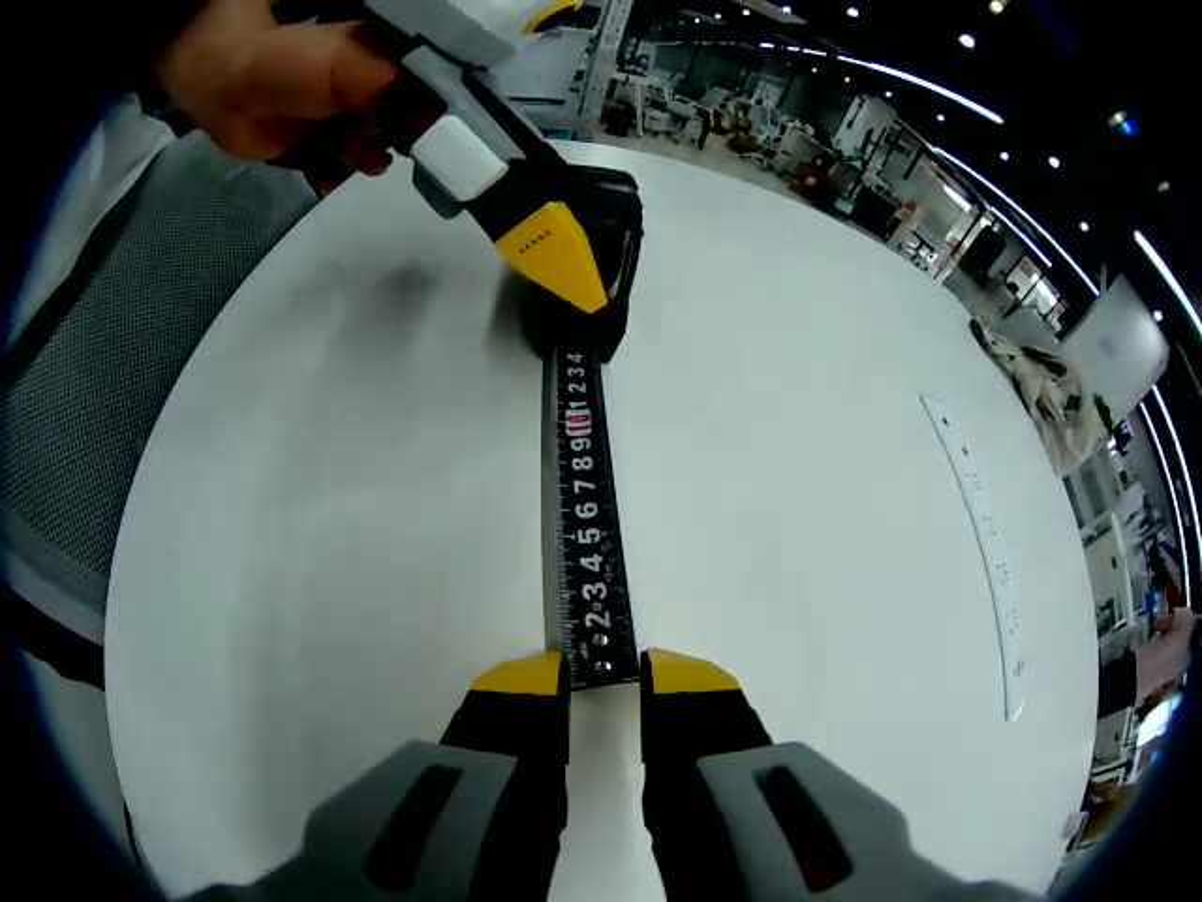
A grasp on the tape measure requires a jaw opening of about 0.02 m.
